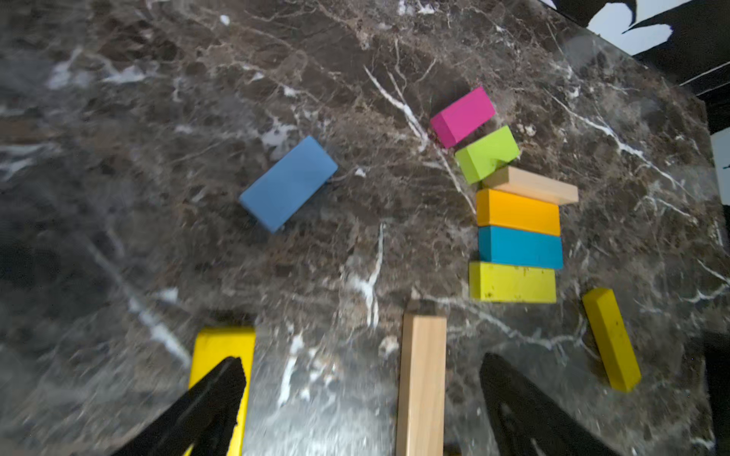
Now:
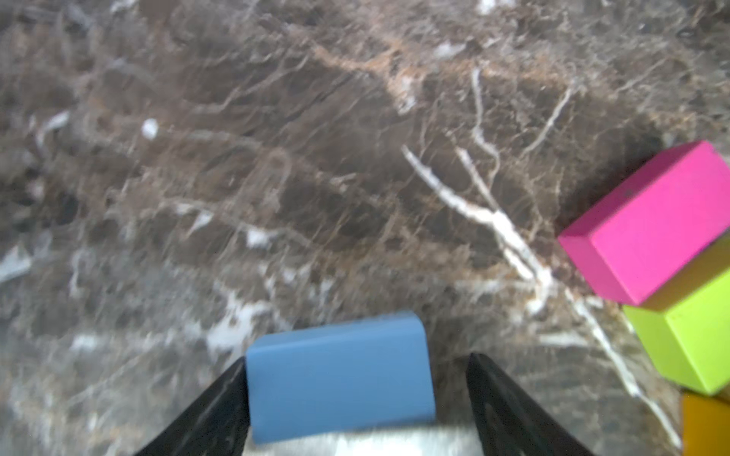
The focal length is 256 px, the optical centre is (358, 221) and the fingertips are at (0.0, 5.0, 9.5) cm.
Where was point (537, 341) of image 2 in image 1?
[422, 164]
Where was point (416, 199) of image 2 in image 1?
[370, 91]
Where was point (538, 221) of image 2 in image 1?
[422, 113]
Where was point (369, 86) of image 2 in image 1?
[347, 32]
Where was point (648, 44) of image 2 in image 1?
[465, 49]
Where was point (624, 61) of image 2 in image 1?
[456, 53]
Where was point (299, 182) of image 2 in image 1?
[312, 69]
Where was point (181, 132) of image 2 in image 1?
[244, 27]
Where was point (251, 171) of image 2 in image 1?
[285, 57]
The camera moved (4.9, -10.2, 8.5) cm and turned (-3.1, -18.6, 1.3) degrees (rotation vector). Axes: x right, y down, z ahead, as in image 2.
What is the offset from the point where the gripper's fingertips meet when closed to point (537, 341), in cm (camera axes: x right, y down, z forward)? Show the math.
Match in image 1: (422, 164)
Lens distortion: small
Without the rotation = (422, 164) rotated by (3.1, 18.6, -1.3) degrees = (522, 136)
Shift in y = 136 - 341 = -205 px
Pixels from centre = 136 - 221 = -85 px
Depth = (focal length * move down - pixels from centre * move ahead) / shift = (256 * (-10.2) - (-85) * 8.5) / (-205) = (-2611.2 - (-722.5)) / (-205) = -1888.7 / (-205) = 9.2 cm
Right of the camera ~ 6.5 cm
Down from the camera ~ 4.1 cm
From the fingertips = (right, down, depth) - fingertips = (6.5, 4.1, 9.2) - (0.0, 5.0, 9.5) = (6.5, -0.9, -0.3) cm
Between the fingers? no
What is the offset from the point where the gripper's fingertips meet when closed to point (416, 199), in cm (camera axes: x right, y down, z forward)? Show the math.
Match in image 1: (370, 91)
Lens distortion: small, but non-square pixels can throw off triangulation
Estimated depth ~ 10.3 cm
Right of the camera = (x - centre x) * depth / focal length = (416 - 358) * 10.3 / 256 = 2.3 cm
Down from the camera = (y - centre y) * depth / focal length = (199 - 221) * 10.3 / 256 = -0.9 cm
From the fingertips = (right, down, depth) - fingertips = (2.3, -0.9, 10.3) - (0.0, 5.0, 9.5) = (2.3, -5.9, 0.8) cm
Between the fingers? no
